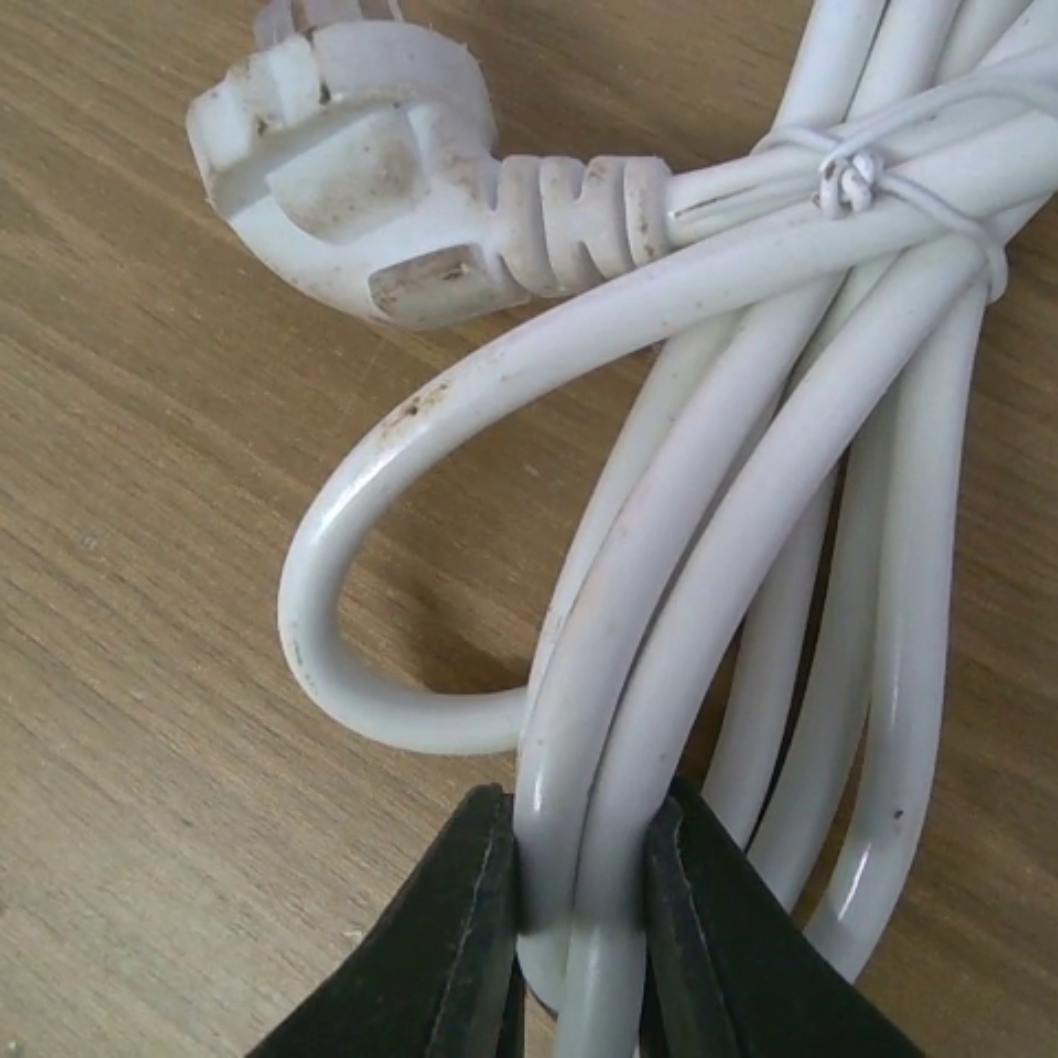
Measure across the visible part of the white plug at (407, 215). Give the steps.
Physical size ≈ 2.8 cm
Edge pixels: (349, 314), (483, 88)
Size in pixels = √((483 − 349)² + (314 − 88)²) = 263 px
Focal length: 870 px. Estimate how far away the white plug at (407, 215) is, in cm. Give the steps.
Distance from the camera = focal length × physical size / size in pixels = 870 × 2.8 / 263 = 9.3 cm
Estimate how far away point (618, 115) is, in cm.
11.4
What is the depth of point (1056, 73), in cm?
7.8
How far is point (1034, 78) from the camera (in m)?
0.078
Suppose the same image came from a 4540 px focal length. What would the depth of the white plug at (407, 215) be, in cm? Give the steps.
Distance from the camera = focal length × physical size / size in pixels = 4540 × 2.8 / 263 = 48.3 cm
